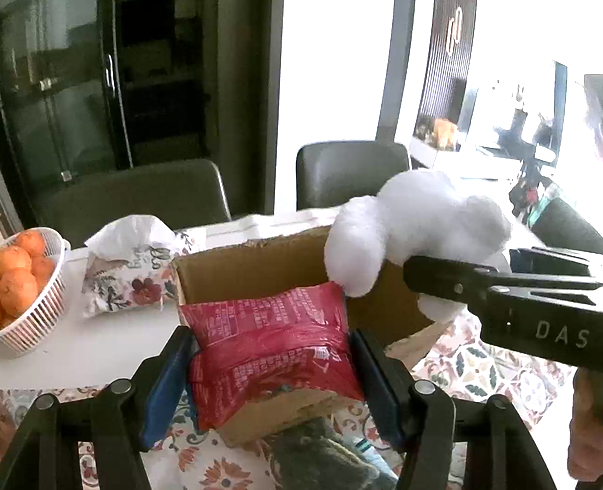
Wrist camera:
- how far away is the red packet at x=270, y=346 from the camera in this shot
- 9.0 centimetres
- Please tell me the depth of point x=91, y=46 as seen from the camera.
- 75.9 centimetres
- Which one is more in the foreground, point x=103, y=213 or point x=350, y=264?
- point x=350, y=264
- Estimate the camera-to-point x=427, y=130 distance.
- 246.2 centimetres
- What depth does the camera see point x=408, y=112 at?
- 259.4 centimetres
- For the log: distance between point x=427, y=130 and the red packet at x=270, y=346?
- 293.9 centimetres
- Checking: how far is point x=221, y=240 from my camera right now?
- 50.7 centimetres
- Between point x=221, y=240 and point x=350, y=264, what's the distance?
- 41.9 centimetres
